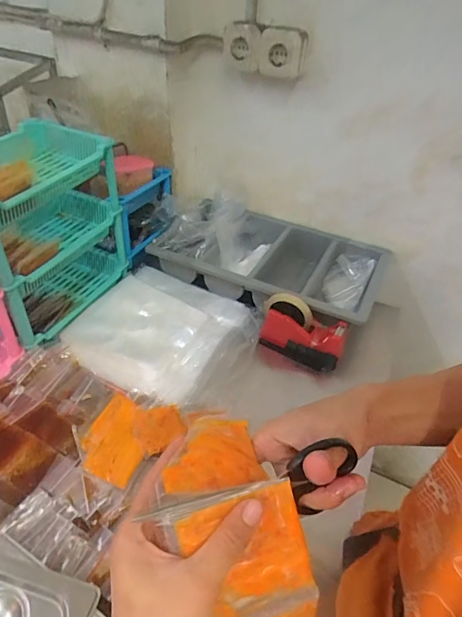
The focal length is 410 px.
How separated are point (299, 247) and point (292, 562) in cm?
77.4

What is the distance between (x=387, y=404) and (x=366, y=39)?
2.329ft

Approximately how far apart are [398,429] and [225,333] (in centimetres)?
50.2

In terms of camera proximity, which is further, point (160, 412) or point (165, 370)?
point (165, 370)

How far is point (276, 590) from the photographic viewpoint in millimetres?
261

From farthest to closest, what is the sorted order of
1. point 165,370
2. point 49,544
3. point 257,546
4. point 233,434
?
point 165,370, point 49,544, point 233,434, point 257,546

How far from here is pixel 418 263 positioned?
36.01 inches

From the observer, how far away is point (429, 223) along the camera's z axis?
32.82 inches

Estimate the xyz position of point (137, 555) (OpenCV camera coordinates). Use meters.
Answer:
(-0.057, 0.149, 0.250)

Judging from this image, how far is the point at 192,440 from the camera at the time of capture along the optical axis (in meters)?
0.314

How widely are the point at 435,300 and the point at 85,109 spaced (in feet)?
2.949

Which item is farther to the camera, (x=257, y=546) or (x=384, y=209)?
(x=384, y=209)

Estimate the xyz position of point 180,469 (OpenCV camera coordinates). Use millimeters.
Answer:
(-36, 115, 294)

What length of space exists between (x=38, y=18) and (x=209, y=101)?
16.42 inches

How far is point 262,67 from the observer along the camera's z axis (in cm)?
82.7

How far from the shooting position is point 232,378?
2.477 ft

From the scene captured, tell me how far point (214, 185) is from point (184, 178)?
0.239 feet

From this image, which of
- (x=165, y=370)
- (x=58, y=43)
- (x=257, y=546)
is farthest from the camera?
(x=58, y=43)

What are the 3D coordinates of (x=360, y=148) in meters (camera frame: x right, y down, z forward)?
(0.274, -0.340, 0.875)

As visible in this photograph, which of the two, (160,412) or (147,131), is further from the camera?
(147,131)

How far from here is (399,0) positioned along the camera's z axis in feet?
2.354

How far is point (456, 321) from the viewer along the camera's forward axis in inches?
38.57

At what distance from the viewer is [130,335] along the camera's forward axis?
0.783 m
